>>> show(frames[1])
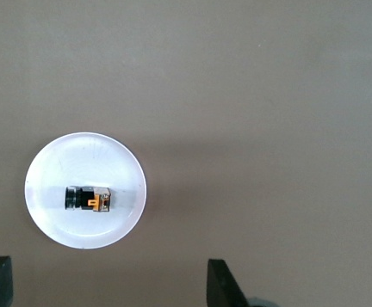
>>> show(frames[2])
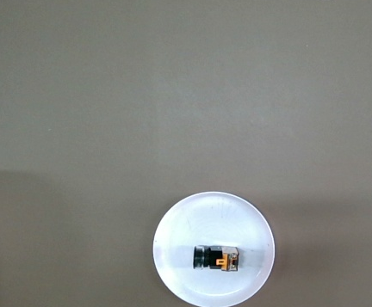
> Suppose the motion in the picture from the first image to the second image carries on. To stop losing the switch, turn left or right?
Right
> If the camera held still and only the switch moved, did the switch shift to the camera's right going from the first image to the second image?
Yes
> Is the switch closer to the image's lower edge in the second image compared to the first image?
Yes
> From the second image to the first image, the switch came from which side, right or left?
Right
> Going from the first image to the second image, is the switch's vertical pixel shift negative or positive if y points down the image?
Positive
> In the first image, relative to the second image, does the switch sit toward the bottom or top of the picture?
Top
